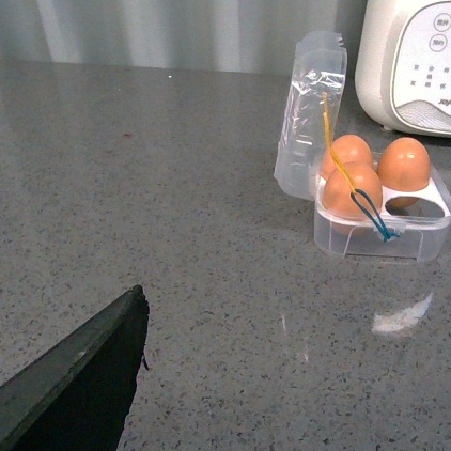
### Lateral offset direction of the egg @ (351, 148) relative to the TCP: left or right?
Right, no doubt.

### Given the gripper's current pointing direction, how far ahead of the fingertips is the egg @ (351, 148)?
Roughly 23 cm.

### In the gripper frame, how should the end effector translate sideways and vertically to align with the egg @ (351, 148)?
Move 4 cm right and 5 cm down.

